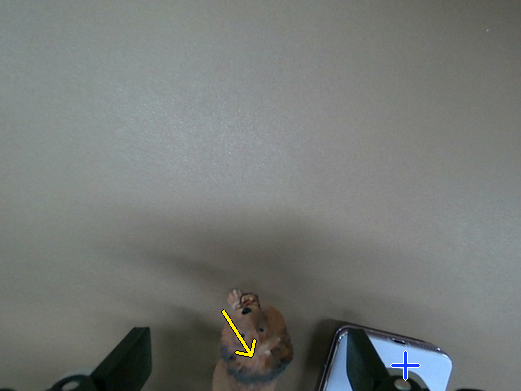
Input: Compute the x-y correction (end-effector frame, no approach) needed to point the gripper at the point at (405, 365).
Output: Adjust 0.095 m to the right and 0.038 m down.
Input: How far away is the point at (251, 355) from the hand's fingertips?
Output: 0.033 m, roughly.
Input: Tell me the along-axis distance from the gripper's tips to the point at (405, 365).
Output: 0.039 m forward.
